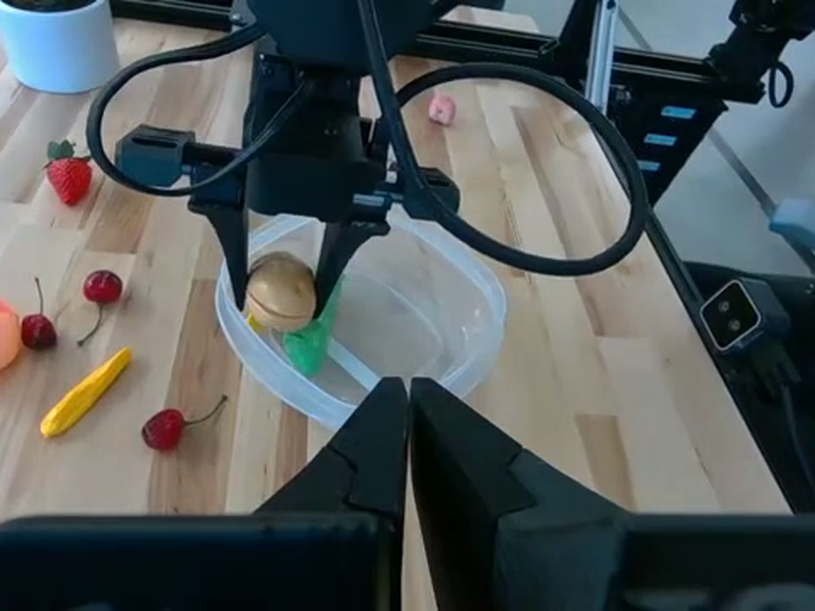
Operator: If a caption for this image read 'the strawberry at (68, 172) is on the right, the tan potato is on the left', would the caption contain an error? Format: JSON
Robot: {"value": "yes"}
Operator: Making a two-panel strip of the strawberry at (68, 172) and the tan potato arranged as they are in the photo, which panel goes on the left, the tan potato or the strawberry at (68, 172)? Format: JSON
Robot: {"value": "the strawberry"}
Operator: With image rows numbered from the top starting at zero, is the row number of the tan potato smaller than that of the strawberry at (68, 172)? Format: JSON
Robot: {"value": "no"}
